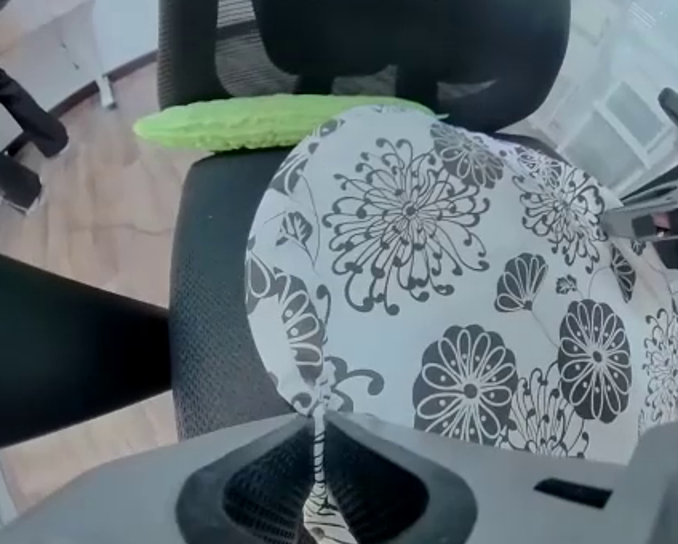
What's the z-distance of the spot at (384, 92) from the camera? Answer: 23.9 centimeters.
What's the z-distance of the spot at (442, 383) from the camera? Answer: 12.6 centimeters.
What's the z-distance of the cushion at (464, 268) from the camera? Answer: 15.4 centimeters.
